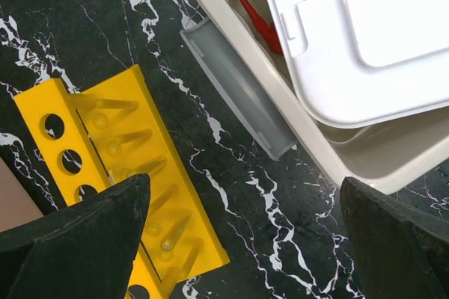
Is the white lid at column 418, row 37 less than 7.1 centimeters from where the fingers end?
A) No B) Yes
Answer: A) No
